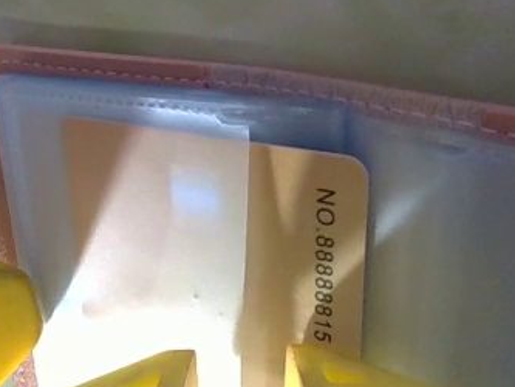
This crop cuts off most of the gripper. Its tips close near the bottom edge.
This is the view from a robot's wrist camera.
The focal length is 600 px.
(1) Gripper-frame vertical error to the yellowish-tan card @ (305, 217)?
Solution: up 2.5 centimetres
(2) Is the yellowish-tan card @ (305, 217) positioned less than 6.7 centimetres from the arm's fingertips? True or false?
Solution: true
